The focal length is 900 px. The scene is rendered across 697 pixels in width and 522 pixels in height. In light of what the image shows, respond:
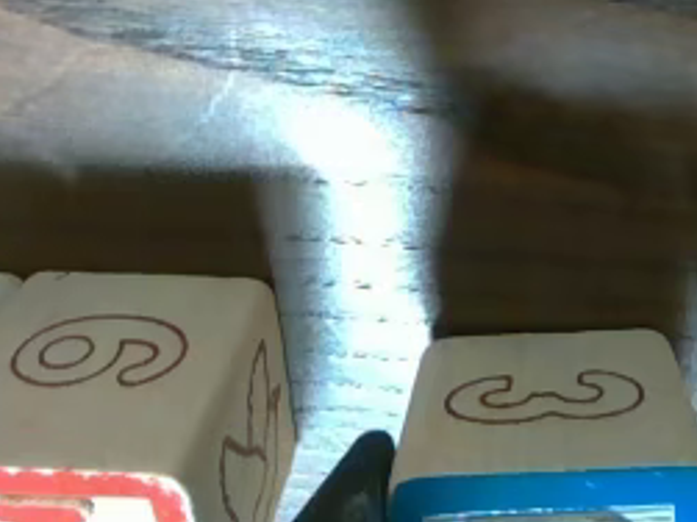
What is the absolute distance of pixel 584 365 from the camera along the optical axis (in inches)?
3.92

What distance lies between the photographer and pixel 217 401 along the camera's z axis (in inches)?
3.81

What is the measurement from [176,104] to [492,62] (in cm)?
3.5

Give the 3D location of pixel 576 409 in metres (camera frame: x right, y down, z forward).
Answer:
(0.023, 0.015, 0.092)

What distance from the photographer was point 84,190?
11.0 centimetres

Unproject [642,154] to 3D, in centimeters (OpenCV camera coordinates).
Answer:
(3.2, -1.1, 9.3)

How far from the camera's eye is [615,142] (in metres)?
0.09

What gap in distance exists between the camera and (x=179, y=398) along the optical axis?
96 mm

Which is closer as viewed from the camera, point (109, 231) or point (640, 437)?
point (640, 437)

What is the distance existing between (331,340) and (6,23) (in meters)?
0.05

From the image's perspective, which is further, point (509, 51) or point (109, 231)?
point (109, 231)

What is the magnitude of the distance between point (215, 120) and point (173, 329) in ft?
0.08

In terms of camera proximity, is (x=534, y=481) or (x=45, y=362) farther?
(x=45, y=362)

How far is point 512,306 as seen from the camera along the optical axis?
10.8 centimetres

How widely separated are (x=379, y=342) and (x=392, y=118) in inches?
1.23

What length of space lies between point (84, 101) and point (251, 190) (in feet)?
0.07

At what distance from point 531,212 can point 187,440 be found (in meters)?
0.04

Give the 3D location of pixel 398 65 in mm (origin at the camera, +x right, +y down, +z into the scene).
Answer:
(5, -20, 93)

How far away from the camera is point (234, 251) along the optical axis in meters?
0.11

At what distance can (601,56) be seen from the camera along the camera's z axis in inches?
3.46

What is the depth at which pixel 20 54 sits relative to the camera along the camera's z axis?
0.10m
